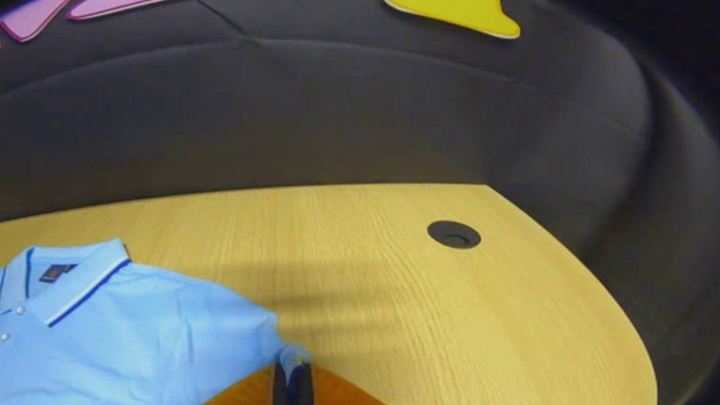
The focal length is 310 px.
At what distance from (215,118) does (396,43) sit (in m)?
0.226

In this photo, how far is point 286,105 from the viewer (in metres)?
0.321

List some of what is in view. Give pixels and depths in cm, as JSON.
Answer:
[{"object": "shirt", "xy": [88, 356], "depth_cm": 12.0}]

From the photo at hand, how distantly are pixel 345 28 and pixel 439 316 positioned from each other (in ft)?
1.060

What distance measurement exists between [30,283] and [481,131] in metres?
0.613

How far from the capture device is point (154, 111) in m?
0.271

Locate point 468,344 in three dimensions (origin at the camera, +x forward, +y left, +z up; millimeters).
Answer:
(200, -89, -116)

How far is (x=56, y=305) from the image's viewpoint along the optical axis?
5.89 inches

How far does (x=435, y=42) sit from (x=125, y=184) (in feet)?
1.462

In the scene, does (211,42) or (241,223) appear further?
(241,223)

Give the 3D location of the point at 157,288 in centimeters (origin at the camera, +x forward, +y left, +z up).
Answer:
(20.2, 16.6, -7.8)

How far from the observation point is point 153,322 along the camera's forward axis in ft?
0.552

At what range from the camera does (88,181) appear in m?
0.294

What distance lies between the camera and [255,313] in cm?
19.7

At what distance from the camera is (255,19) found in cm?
24.0

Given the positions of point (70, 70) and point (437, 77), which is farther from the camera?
point (437, 77)

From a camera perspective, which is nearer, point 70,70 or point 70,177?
point 70,70

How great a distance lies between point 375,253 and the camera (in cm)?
29.5
